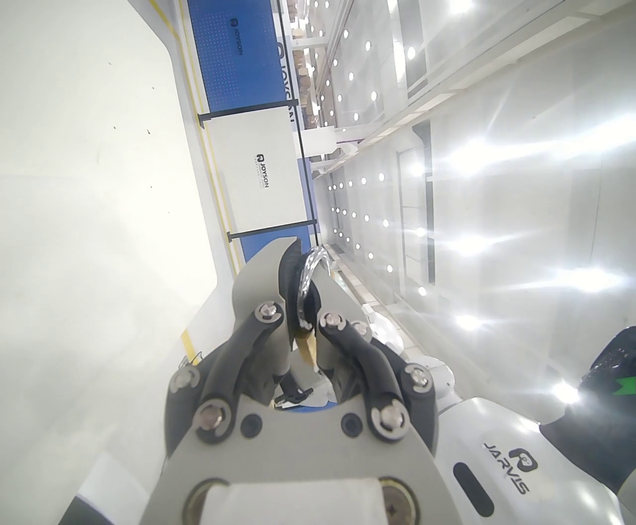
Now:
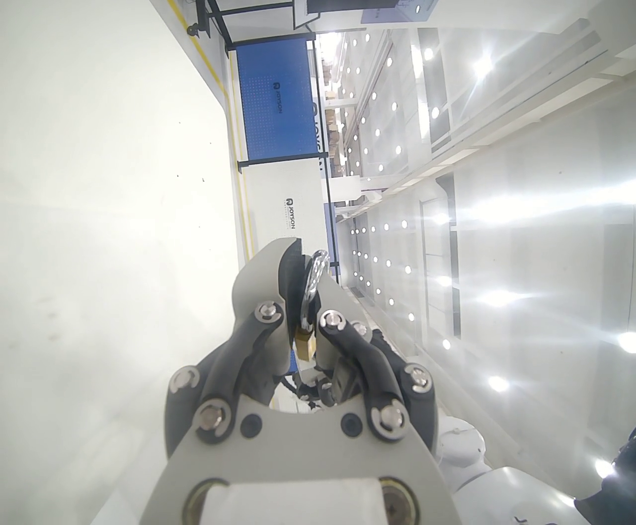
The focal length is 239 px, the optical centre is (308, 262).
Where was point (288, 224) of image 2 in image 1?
[261, 183]
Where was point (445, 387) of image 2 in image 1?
[422, 328]
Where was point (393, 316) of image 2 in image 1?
[372, 269]
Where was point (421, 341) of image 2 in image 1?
[398, 290]
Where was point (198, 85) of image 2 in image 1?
[133, 20]
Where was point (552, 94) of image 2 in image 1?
[529, 34]
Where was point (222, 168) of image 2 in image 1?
[174, 121]
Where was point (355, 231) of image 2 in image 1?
[332, 187]
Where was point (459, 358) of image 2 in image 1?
[434, 303]
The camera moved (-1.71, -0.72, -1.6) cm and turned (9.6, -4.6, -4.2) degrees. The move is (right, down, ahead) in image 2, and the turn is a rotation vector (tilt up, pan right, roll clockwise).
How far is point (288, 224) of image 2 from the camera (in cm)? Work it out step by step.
Same point in image 1: (261, 183)
Lens distortion: small
Corrected for the turn = (261, 183) rotated by (-9.6, 4.6, 4.2) degrees = (286, 224)
Disparity in x = 286 - 288 = -2 px, too small to triangulate
Depth ≈ 309.4 cm
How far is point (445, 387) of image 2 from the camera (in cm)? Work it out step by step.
Same point in image 1: (422, 328)
Lens distortion: small
Corrected for the turn = (422, 328) rotated by (-9.6, 4.6, 4.2) degrees = (448, 388)
Disparity in x = 448 - 445 = 3 px, too small to triangulate
Depth ≈ 536.5 cm
